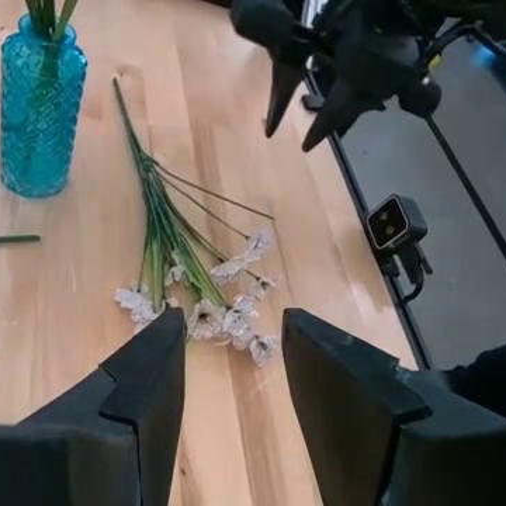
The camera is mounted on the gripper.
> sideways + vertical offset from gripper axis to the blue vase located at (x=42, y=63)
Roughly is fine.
left: 11 cm / up: 7 cm
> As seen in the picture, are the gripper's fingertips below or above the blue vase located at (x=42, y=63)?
below
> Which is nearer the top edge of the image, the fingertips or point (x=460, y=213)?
point (x=460, y=213)
